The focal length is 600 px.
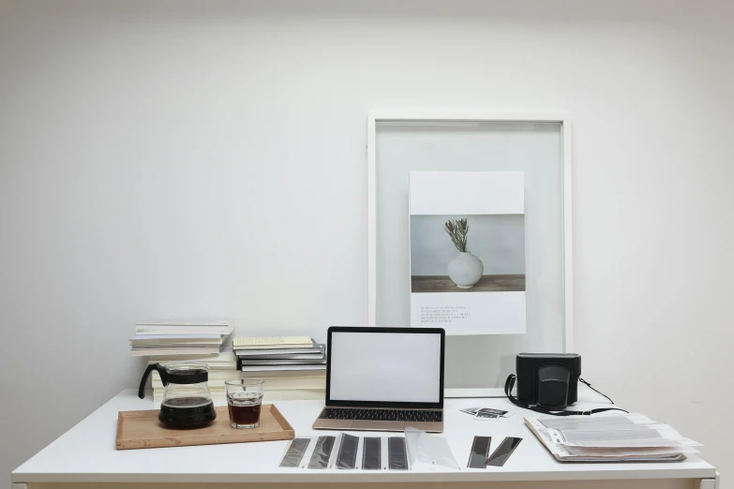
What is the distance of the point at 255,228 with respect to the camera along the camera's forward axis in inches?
79.5

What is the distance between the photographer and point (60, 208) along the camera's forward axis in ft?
6.51

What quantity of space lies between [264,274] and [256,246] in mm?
95

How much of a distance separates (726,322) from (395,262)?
3.89 ft

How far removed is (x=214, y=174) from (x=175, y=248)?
10.9 inches

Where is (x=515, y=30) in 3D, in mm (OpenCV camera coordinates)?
(508, -735, 2074)

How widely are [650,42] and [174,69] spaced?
1.63 m

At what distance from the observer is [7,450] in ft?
6.51

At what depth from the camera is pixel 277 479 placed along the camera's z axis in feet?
4.22

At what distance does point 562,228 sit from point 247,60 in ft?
3.93

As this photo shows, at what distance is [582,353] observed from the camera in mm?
2080

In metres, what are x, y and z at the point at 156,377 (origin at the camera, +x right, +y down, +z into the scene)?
(-0.62, 0.40, 1.79)

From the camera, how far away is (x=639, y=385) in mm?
2090

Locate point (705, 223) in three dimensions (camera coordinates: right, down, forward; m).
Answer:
(1.18, -0.07, 2.11)

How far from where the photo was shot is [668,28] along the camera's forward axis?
83.0 inches

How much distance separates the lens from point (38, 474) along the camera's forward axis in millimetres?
1266

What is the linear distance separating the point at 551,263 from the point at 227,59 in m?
1.29

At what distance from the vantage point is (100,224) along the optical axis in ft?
6.53
